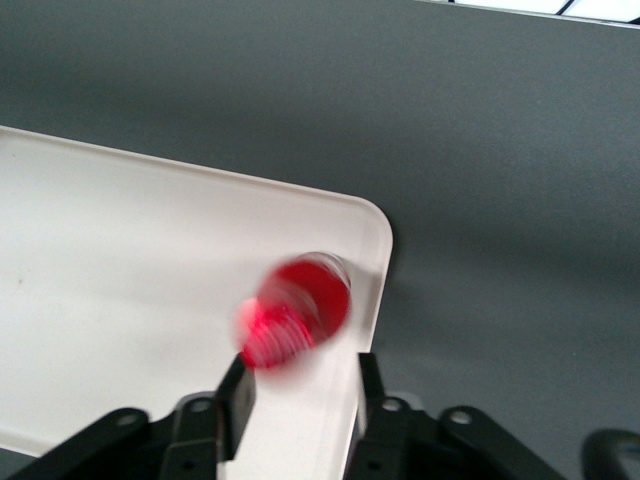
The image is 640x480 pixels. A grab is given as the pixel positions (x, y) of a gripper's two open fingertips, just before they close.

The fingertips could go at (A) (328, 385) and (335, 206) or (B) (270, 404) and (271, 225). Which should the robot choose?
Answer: B

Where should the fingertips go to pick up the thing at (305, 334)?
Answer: [[231, 266], [347, 365]]

